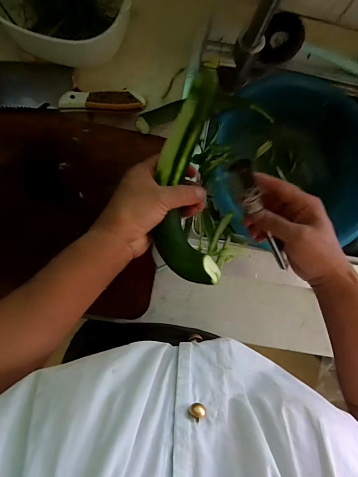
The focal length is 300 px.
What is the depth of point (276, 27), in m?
0.492
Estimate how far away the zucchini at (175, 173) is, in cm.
28.8
